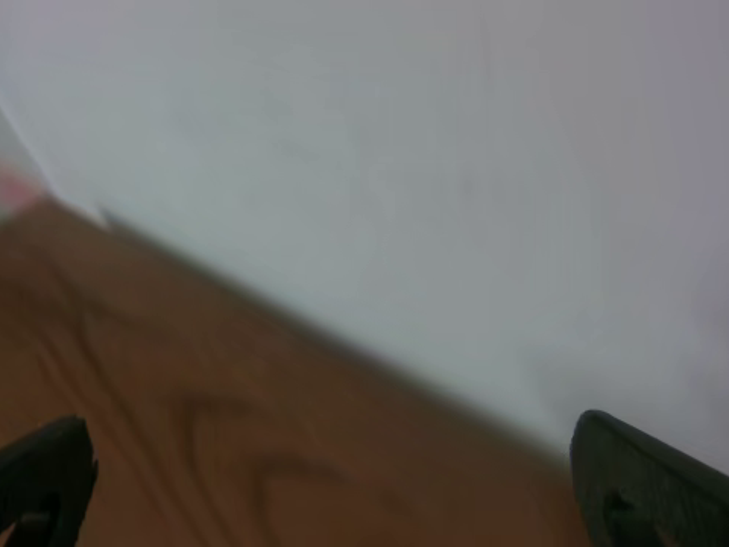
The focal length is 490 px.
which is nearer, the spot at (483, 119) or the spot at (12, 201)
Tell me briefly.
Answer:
The spot at (483, 119) is closer to the camera.
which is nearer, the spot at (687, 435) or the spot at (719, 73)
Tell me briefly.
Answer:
The spot at (719, 73) is closer to the camera.
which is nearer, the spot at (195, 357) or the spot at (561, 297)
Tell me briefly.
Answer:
The spot at (561, 297) is closer to the camera.
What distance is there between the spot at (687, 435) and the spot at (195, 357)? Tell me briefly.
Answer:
Best guess: 12.9in.
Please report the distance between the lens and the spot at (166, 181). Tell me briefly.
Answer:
That's 18.3in.
